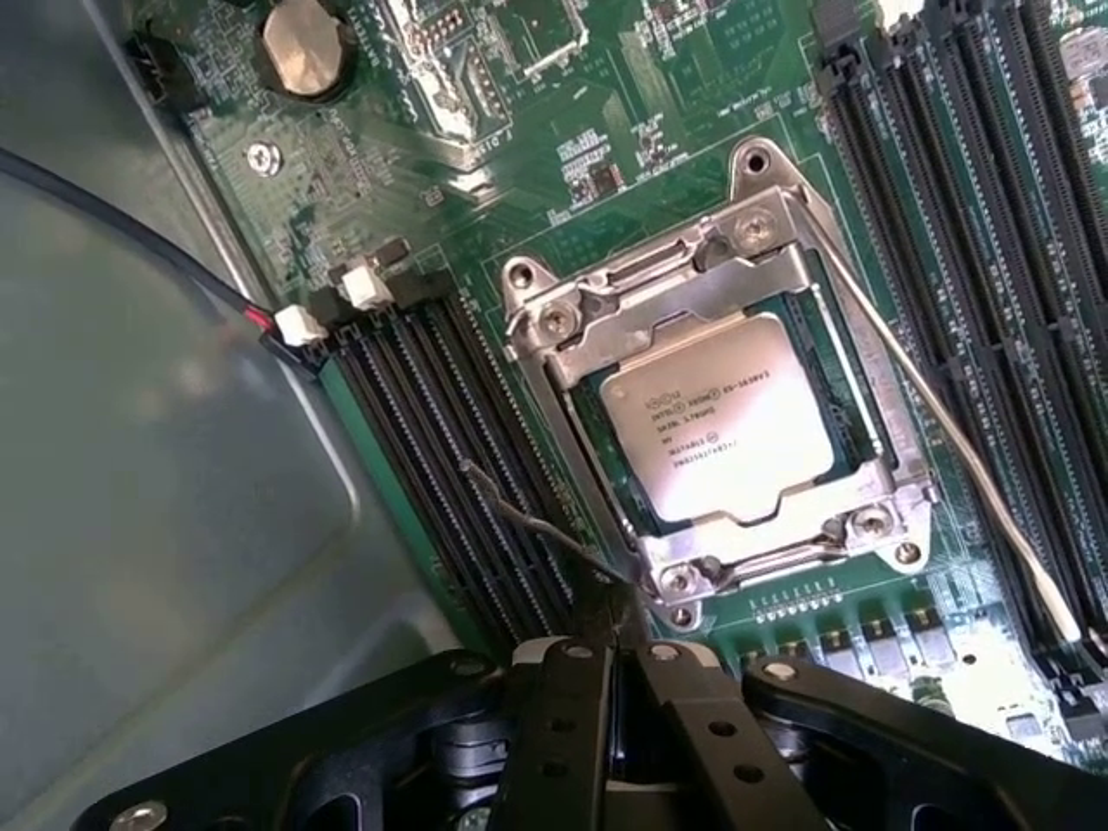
[INFO] estimated width of the cpu: 4.3 centimeters
[INFO] the cpu z distance from camera: 15.1 centimeters
[INFO] the cpu near (726, 425) → the metal load plate near (788, 260) length: 3.7 centimeters
